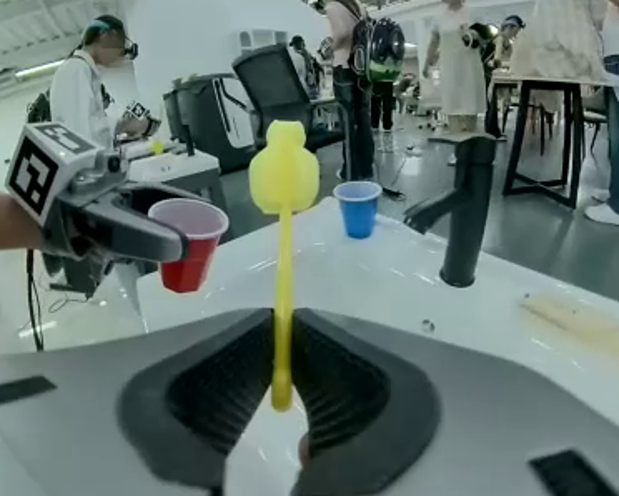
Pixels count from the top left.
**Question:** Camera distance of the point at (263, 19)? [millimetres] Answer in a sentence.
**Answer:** From where the picture was taken, the point at (263, 19) is about 2983 millimetres away.

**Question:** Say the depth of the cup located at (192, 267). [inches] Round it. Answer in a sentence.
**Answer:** In this image, the depth of the cup located at (192, 267) is roughly 9 inches.

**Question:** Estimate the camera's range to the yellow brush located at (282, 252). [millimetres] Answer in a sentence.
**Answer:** The yellow brush located at (282, 252) appears at a camera distance of 128 millimetres.

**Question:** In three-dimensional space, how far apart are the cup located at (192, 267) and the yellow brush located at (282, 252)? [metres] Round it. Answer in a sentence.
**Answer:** The cup located at (192, 267) and the yellow brush located at (282, 252) sit about 0.13 metres from each other.

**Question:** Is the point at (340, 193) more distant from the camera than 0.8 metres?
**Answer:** Nope.

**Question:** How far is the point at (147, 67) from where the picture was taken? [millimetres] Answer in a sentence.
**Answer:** The distance between the lens and the point at (147, 67) is 2050 millimetres.

